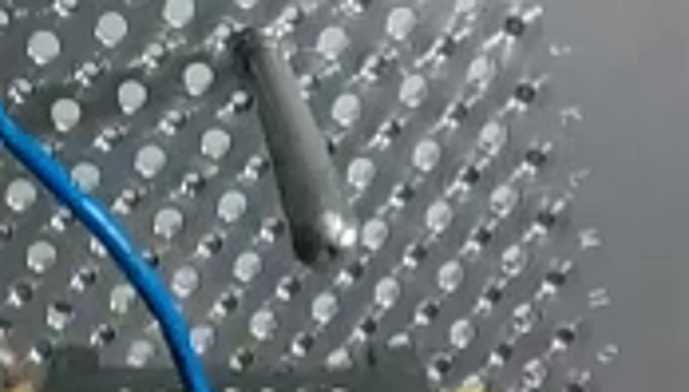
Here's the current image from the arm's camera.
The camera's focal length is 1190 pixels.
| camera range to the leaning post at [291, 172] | 22.7 cm |
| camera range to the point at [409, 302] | 37.5 cm |
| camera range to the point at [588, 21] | 35.5 cm |
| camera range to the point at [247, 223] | 36.0 cm |
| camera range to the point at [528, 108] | 36.1 cm |
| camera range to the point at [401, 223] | 36.7 cm |
